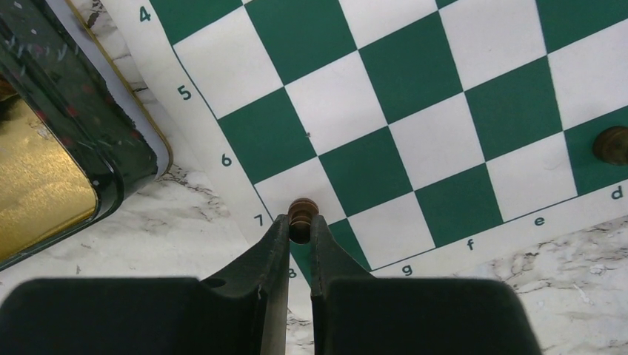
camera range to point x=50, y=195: 171 millimetres
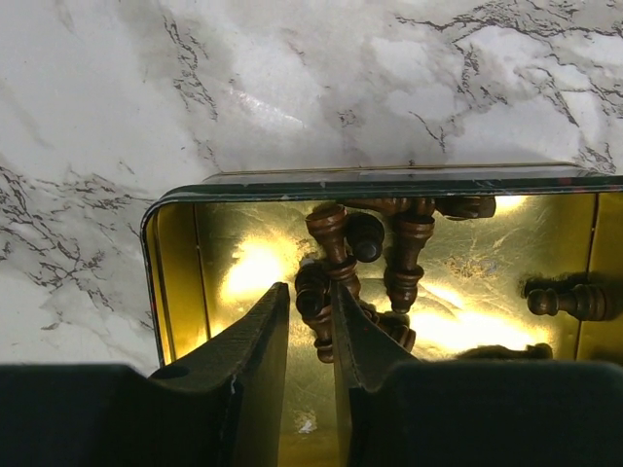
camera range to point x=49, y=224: 195 millimetres
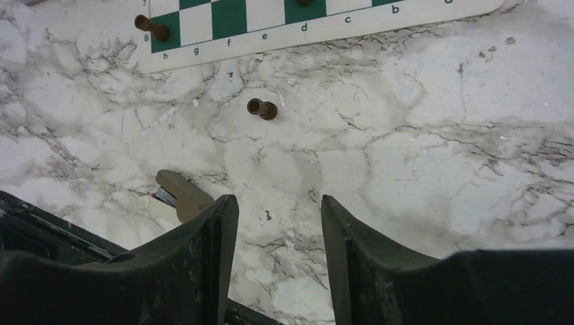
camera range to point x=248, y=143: 275 millimetres
